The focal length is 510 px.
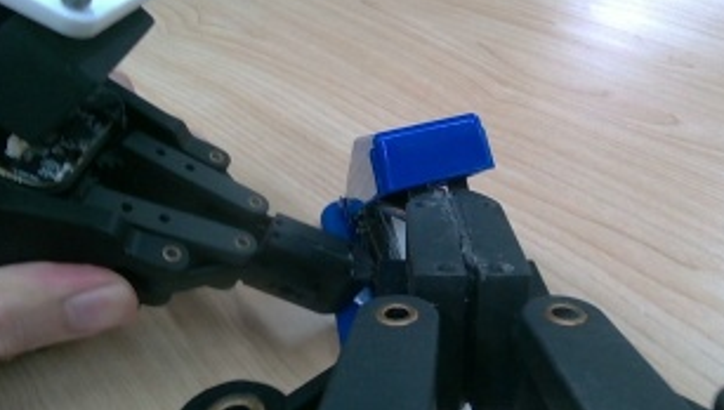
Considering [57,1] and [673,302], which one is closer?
[57,1]

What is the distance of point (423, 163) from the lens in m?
0.119

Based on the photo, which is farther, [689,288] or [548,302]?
[689,288]

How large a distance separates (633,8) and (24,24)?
0.386m

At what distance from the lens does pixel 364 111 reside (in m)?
0.301

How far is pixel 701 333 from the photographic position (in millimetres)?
178

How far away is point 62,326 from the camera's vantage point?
142 mm

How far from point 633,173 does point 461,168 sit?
16.6cm

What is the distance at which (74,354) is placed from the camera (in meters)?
0.207

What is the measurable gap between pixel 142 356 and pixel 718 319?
21.9 centimetres

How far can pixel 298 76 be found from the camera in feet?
1.107

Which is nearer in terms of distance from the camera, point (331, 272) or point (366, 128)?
point (331, 272)

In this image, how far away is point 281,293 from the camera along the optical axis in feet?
0.584

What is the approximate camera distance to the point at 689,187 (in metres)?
0.230

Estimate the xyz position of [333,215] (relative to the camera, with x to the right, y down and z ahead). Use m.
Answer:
(-0.012, 0.005, 0.227)

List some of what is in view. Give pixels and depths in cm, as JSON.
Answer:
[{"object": "cover", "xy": [430, 156], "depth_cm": 11.8}]

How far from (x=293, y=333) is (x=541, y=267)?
0.104 meters

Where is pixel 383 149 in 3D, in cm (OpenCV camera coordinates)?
(0.5, -1.3, 12.0)
